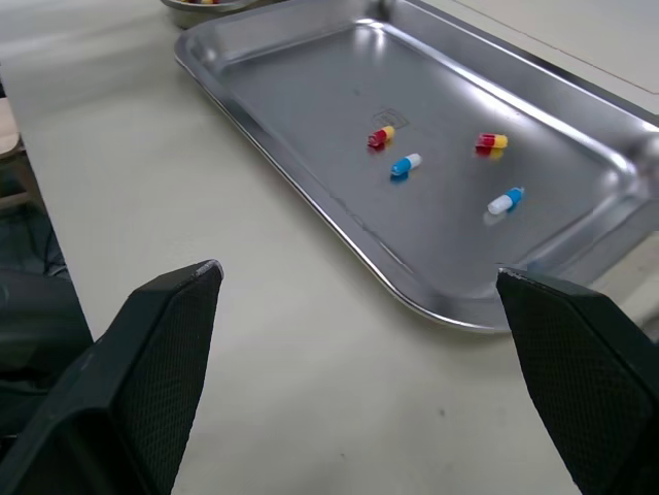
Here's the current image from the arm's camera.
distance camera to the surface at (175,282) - 0.079 m
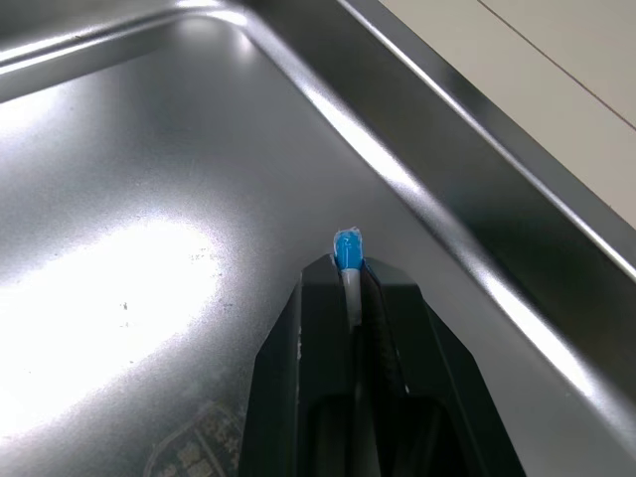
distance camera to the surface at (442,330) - 0.070 m
